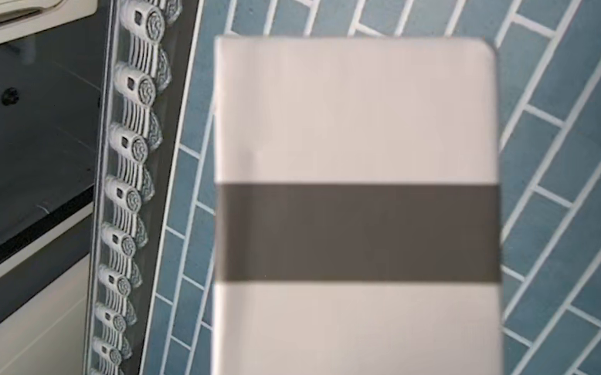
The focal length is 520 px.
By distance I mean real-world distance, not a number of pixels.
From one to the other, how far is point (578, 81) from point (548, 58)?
0.031 m

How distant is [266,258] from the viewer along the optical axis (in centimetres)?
8.0

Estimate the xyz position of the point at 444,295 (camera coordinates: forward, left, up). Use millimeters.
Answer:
(78, -22, -15)

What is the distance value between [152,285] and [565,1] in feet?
2.056

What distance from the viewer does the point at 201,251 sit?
700 mm

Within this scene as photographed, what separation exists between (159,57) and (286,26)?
16.2 centimetres

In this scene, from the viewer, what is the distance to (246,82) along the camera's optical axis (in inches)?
3.12

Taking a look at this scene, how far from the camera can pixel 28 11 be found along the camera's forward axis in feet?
6.024

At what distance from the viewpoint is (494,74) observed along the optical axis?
0.076 metres

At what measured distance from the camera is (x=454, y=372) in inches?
3.10

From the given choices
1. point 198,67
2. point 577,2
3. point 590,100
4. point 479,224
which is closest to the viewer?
point 479,224

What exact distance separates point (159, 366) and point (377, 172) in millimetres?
855

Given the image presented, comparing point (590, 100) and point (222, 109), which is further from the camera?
point (590, 100)

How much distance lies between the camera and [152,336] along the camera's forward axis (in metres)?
0.834

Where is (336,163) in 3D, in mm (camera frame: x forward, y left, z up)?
(79, -6, 4)

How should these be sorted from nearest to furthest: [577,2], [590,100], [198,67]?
1. [577,2]
2. [590,100]
3. [198,67]

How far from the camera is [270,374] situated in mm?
81

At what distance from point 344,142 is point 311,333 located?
0.027 meters

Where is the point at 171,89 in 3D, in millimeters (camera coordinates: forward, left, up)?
(598, 143, 105)

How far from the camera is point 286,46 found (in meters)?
0.078

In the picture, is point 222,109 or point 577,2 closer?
point 222,109
